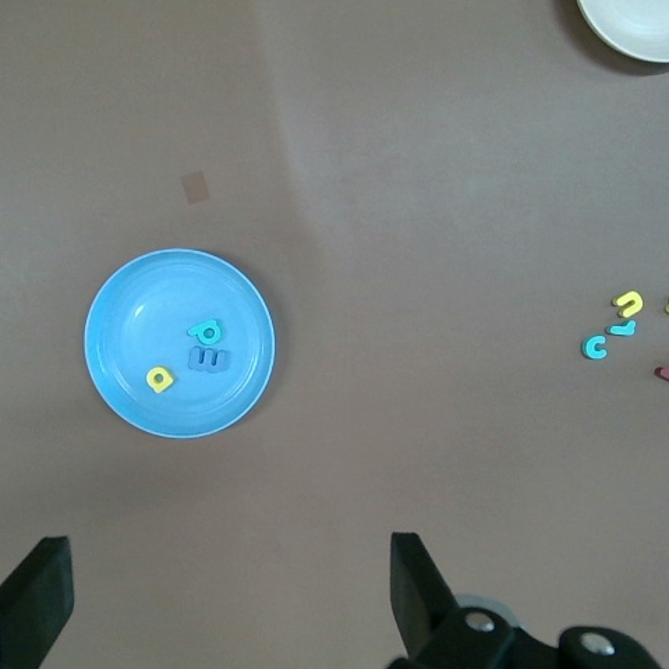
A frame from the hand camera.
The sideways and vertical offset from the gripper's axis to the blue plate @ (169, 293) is 3.7 inches left and 3.0 inches up.
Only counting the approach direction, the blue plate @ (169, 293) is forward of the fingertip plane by 16.3 inches.
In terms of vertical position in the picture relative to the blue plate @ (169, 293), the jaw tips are further down.
